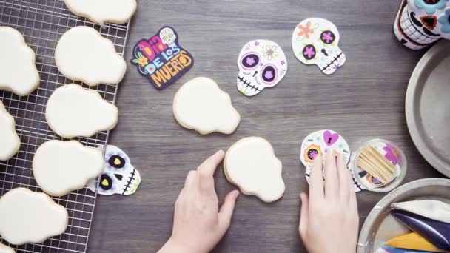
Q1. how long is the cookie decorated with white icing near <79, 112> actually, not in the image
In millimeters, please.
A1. Around 97mm.

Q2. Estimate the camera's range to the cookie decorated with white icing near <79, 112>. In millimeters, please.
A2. Around 714mm.

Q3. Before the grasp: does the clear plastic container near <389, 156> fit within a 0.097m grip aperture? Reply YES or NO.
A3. YES.

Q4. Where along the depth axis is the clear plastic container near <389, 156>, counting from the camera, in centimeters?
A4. Around 73.7cm.

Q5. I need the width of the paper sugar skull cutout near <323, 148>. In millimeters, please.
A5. Around 79mm.

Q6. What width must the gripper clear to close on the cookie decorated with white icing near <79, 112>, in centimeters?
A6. Around 6.6cm.

